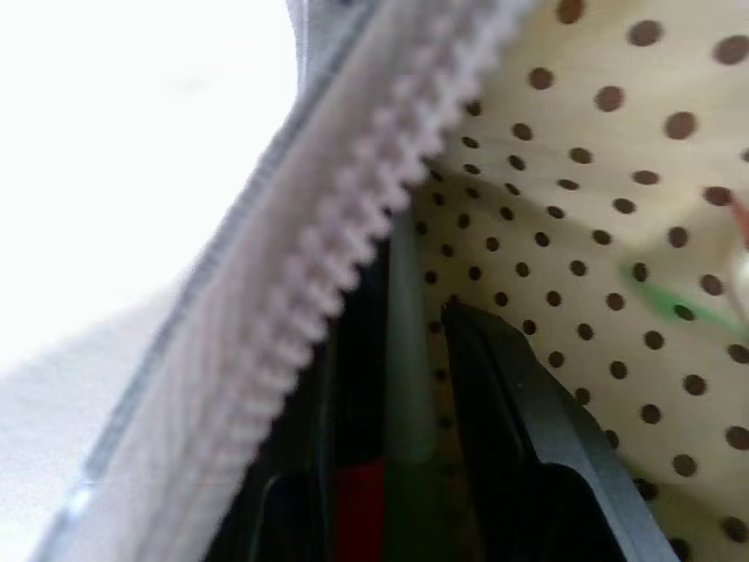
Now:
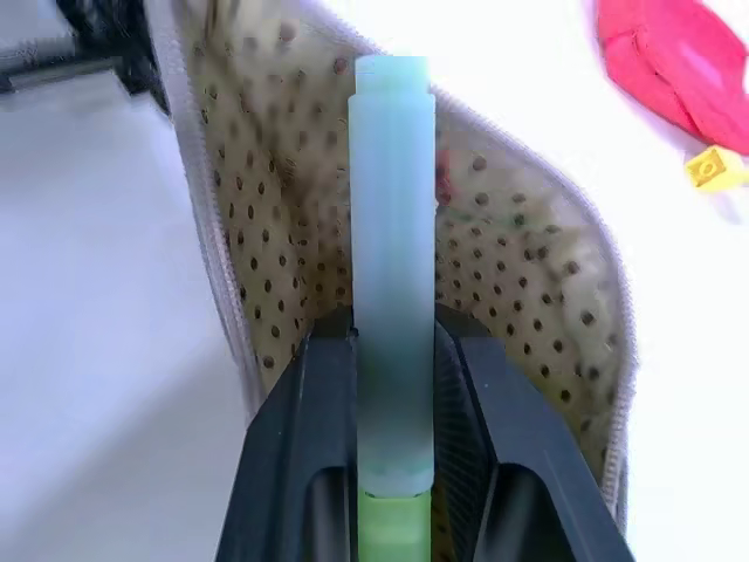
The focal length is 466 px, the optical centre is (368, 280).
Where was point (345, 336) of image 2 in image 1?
on the gripper
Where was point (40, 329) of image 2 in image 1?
out of view
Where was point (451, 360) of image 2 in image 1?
on the gripper
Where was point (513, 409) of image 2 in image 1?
on the gripper
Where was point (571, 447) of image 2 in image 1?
on the gripper
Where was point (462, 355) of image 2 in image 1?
on the gripper
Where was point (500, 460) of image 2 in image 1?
on the gripper
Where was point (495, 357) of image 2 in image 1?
on the gripper
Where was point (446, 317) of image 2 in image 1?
on the gripper
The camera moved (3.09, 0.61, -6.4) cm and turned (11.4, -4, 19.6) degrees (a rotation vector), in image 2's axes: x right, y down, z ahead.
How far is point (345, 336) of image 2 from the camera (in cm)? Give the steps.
Same point in image 1: it moves with the camera, so can't triangulate
Estimated depth ≈ 8.0 cm
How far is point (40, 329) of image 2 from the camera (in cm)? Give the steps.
Same point in image 1: out of view, so can't triangulate
Estimated depth ≈ 17.0 cm
